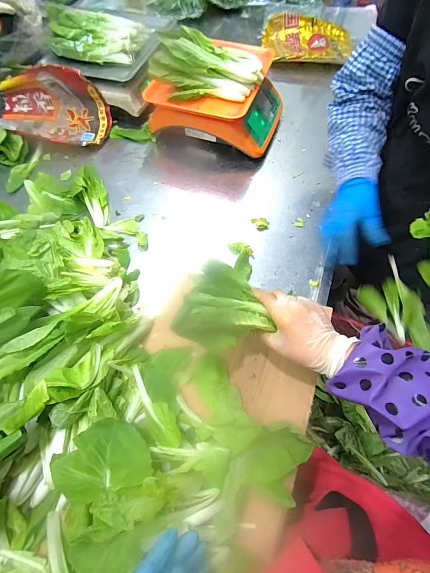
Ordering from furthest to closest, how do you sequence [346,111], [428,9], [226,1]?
1. [226,1]
2. [346,111]
3. [428,9]

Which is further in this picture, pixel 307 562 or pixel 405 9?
pixel 405 9

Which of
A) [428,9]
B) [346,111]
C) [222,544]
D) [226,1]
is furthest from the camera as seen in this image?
[226,1]

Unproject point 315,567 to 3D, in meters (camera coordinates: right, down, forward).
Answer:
(0.069, 0.193, 0.206)

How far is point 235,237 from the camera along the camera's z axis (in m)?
0.631

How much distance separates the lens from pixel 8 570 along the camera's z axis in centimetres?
35.1

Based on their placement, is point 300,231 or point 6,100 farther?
point 6,100

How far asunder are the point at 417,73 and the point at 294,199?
27.7cm

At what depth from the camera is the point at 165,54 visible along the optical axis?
0.608 metres

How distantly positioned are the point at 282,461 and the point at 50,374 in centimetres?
32.5

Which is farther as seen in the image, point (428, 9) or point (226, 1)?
point (226, 1)

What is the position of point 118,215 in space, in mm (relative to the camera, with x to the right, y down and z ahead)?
(-205, -152, 642)

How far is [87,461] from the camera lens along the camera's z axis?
34.7 cm

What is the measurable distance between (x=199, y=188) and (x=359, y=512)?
62.3cm

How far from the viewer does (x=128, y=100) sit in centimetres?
72.4

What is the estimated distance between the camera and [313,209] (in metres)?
0.649

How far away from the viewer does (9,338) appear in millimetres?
396

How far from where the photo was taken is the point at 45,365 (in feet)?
1.344

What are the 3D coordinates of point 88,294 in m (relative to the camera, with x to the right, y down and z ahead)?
(-0.211, 0.013, 0.504)

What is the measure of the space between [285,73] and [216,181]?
509 millimetres

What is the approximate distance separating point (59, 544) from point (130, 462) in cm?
12.6

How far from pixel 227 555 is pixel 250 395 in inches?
7.28

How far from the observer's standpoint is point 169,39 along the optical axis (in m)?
0.595
